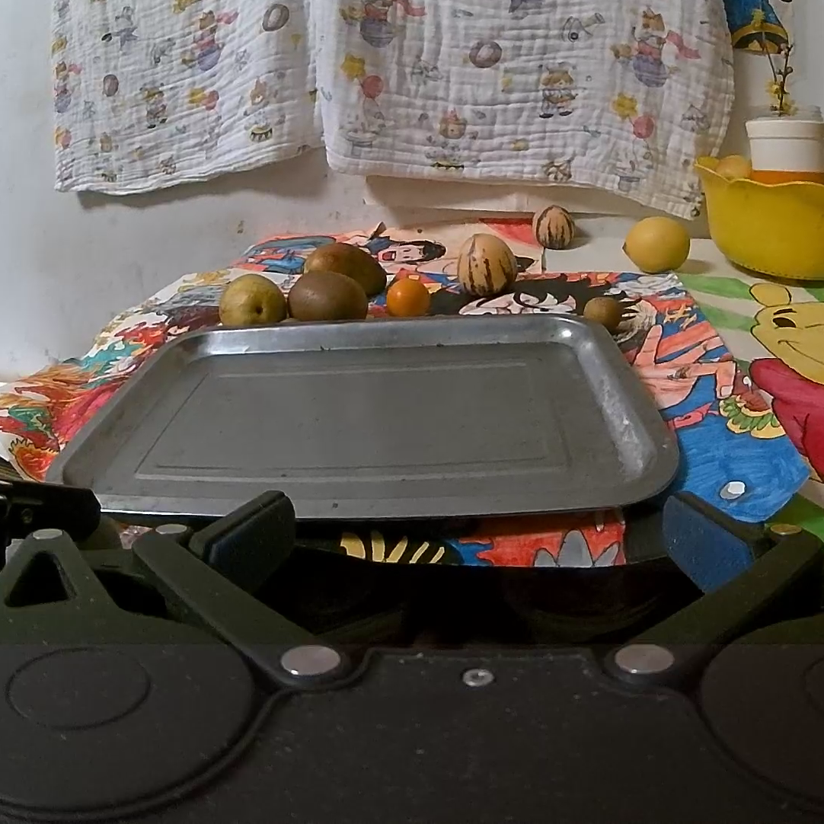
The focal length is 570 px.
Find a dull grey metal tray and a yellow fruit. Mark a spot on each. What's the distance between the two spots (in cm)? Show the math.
Dull grey metal tray: pixel (457, 416), depth ≈ 30.5 cm
Yellow fruit: pixel (656, 244), depth ≈ 51.2 cm
Difference in the image plane ≈ 22.6 cm
Depth difference = 51.2 - 30.5 = 20.7 cm
Distance = √(difference in the image plane² + depth difference²) = √(22.6² + 20.7²) = 30.6 cm
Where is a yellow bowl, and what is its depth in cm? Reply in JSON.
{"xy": [800, 231], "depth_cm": 44.2}
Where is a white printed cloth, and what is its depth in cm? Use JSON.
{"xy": [457, 7], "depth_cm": 55.6}
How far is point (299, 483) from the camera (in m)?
0.25
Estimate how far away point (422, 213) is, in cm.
68.8
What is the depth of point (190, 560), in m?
0.07
